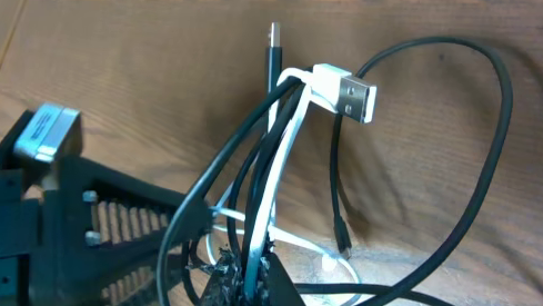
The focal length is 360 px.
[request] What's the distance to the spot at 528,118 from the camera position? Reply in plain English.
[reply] The camera is separated from the spot at 528,118 by 241 mm.
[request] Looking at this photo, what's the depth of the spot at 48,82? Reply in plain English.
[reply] Seen from the camera, the spot at 48,82 lies at a depth of 545 mm.
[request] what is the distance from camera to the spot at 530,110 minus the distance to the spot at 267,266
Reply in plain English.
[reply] With the spot at 267,266 set to zero depth, the spot at 530,110 sits at 158 mm.
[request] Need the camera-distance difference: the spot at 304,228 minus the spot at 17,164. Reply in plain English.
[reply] Taking the spot at 17,164 as the reference, the spot at 304,228 is farther away by 122 mm.
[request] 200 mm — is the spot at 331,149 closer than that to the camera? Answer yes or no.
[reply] No.
